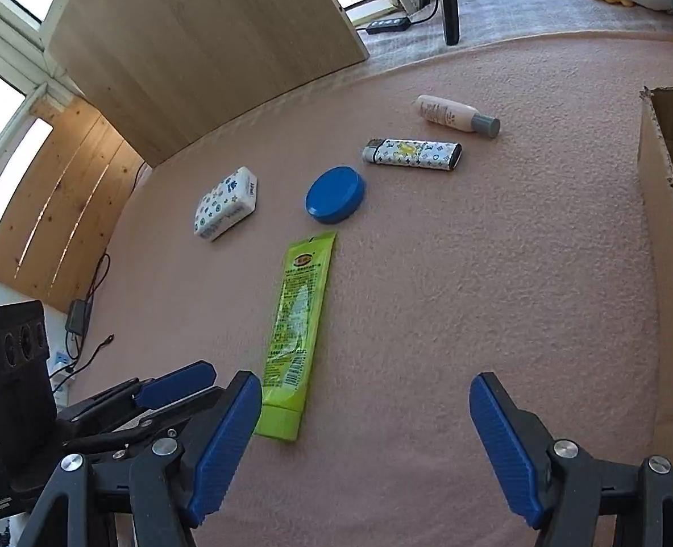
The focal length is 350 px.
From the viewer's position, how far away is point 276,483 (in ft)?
0.68

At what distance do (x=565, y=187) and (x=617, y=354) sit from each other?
10.6 centimetres

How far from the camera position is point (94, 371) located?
1.528 feet

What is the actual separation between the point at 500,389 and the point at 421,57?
0.35 m

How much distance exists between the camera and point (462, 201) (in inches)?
8.56

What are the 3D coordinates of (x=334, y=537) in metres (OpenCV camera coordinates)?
(-0.005, 0.158, 0.168)

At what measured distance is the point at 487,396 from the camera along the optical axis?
9.2 cm

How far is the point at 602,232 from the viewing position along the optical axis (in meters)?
0.15

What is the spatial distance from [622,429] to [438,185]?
0.19 m

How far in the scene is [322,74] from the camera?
41.3 cm

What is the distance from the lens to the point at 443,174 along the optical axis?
0.24 m

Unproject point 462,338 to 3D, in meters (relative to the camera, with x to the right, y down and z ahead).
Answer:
(0.069, 0.035, 0.181)

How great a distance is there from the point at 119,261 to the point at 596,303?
2.270 ft

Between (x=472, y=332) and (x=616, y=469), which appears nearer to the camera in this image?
(x=616, y=469)

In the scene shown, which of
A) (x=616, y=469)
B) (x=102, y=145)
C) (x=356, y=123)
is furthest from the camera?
(x=102, y=145)

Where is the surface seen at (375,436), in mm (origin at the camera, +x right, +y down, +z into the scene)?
(21, 93, 185)

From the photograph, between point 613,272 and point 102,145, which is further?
point 102,145

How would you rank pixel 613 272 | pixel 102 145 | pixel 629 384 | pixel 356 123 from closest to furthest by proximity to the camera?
pixel 629 384, pixel 613 272, pixel 356 123, pixel 102 145

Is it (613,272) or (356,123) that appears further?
(356,123)

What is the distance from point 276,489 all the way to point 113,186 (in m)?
0.77

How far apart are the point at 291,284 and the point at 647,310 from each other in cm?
23.4

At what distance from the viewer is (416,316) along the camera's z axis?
20.3 centimetres

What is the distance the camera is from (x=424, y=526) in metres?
0.14
